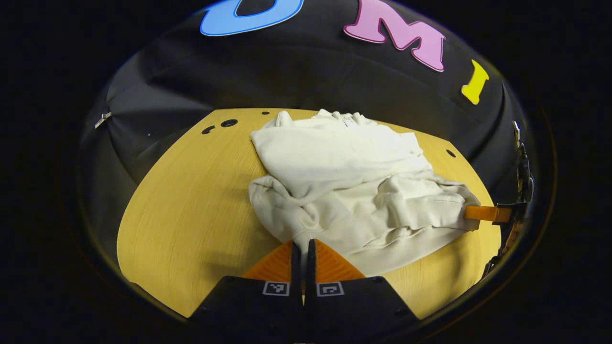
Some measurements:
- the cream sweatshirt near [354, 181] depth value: 23 cm
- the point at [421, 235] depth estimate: 16 cm
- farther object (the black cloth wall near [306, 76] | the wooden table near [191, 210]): the black cloth wall
